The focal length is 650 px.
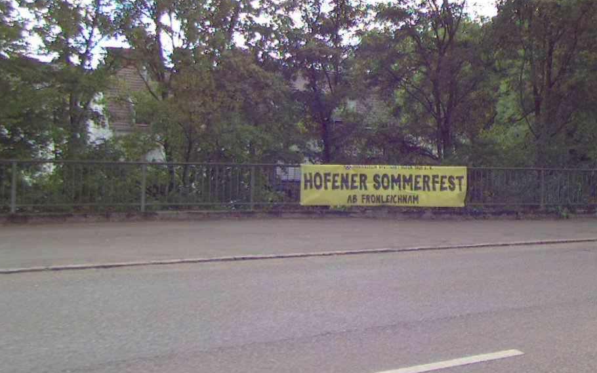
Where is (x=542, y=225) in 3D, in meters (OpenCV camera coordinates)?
(4.94, 0.76, 12.71)

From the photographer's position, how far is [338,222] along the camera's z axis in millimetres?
12540

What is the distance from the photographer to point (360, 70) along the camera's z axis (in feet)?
65.1

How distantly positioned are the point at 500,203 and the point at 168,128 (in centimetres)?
886

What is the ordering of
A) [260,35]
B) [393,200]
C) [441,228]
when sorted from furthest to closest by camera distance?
[260,35] > [393,200] > [441,228]

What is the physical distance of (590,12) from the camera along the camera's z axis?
14657 mm

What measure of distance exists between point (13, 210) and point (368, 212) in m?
7.19

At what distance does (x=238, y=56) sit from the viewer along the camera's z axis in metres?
15.8

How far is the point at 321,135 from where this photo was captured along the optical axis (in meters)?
19.3

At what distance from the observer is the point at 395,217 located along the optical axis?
13.6 metres

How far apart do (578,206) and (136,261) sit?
12059 mm

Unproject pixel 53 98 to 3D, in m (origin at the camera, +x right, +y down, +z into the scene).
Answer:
(-5.29, -1.86, 14.46)

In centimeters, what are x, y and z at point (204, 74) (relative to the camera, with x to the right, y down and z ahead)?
(-213, -248, 1498)

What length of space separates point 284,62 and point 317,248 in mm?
10669

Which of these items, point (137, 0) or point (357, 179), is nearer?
point (357, 179)

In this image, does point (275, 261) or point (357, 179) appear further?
point (357, 179)

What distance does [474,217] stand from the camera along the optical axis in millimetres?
13851

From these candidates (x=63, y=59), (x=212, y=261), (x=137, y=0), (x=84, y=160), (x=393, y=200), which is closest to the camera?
(x=212, y=261)

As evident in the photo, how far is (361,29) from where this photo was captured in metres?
19.1

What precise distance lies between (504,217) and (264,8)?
9.96m

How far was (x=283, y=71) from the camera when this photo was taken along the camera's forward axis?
737 inches

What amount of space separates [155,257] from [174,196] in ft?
30.3

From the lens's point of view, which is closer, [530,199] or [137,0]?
[530,199]
